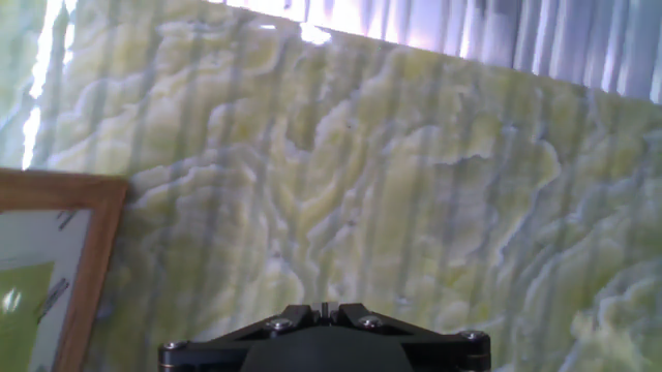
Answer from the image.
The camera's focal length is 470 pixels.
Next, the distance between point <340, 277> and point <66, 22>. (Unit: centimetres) 28 centimetres
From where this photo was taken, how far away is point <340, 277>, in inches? 14 inches
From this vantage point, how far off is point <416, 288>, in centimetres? 36 centimetres
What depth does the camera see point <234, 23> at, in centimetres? 35 centimetres
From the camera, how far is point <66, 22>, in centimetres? 34 centimetres
